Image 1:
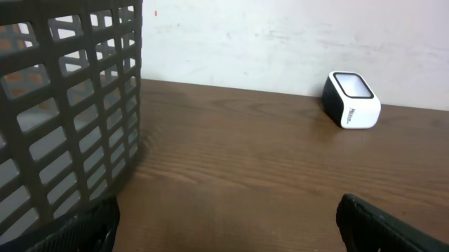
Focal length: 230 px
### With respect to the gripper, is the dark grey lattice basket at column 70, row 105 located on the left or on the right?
left

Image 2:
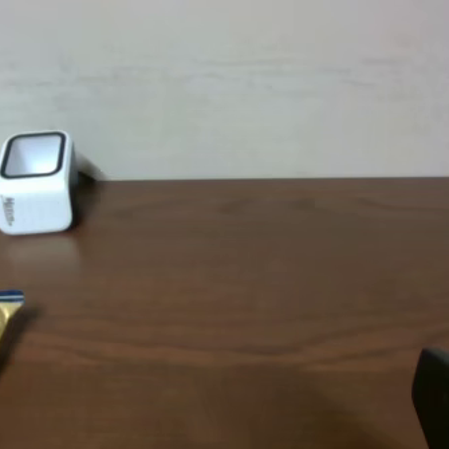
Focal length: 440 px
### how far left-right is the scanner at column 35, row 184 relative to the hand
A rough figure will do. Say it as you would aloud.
left by six inches

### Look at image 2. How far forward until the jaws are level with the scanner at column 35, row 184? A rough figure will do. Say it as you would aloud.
fifteen inches

